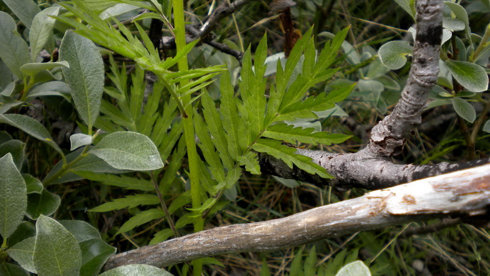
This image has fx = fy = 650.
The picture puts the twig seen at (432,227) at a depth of 46 centimeters.
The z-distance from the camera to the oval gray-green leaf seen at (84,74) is 35 centimeters.
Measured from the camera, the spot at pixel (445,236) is 51 centimeters away.
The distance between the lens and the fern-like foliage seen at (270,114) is 33 centimeters.
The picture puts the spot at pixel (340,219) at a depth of 28 centimeters.
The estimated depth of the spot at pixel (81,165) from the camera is 36 centimeters.
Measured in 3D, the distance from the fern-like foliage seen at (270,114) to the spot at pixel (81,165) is 11 centimeters.
